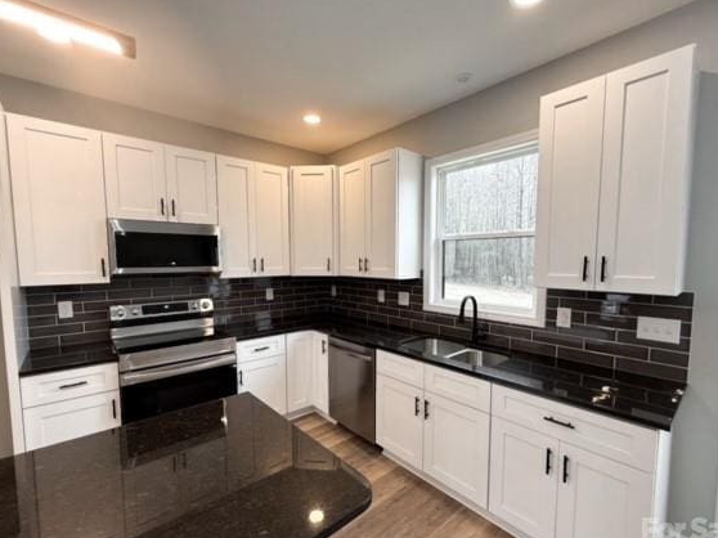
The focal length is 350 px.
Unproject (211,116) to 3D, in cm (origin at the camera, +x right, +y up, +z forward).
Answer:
(-124, 128, 302)

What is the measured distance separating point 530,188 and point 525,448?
1641mm

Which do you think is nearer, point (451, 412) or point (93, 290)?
point (451, 412)

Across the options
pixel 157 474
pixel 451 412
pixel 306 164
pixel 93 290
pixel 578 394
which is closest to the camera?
pixel 157 474

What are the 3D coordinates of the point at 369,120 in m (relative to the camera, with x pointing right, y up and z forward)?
(0.10, 1.30, 3.12)

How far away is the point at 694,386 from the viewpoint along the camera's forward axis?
168 cm

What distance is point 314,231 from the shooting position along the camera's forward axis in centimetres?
342

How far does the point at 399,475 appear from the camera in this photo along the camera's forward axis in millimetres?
2408

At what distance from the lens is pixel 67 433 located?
6.87ft

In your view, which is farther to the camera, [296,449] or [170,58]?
[170,58]

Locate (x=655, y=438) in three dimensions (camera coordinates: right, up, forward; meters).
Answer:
(1.18, -0.67, 1.33)

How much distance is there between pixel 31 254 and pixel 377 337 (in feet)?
7.81

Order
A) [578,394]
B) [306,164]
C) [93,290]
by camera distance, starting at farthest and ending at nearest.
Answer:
[306,164] → [93,290] → [578,394]

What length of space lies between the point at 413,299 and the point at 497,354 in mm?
931

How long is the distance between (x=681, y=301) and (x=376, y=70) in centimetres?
217

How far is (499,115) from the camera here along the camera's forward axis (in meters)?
2.46

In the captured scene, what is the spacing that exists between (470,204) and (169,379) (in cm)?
258

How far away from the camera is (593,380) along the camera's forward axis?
5.88ft

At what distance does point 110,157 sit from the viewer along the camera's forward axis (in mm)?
2481

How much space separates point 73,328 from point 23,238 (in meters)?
0.73

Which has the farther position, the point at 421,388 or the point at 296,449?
the point at 421,388

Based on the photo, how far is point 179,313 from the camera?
9.84 feet

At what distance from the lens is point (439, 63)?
223 centimetres
